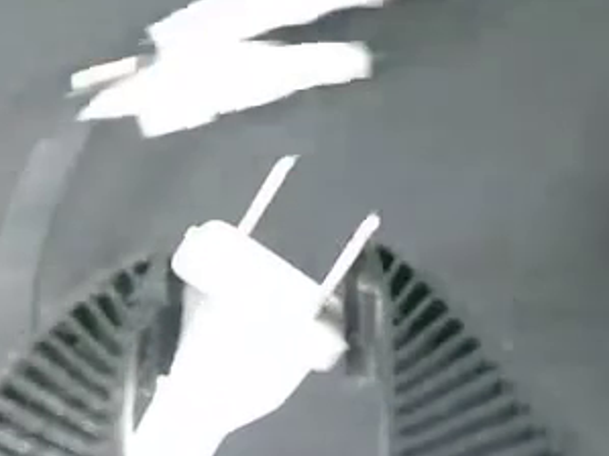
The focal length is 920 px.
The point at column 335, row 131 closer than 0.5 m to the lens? yes
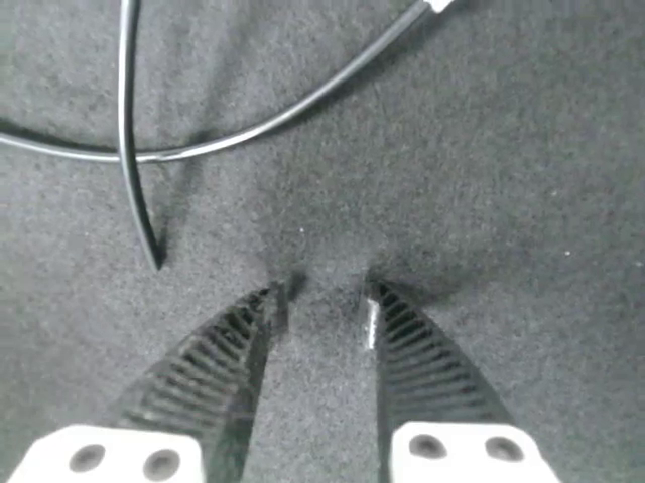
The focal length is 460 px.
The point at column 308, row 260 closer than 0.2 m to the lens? yes
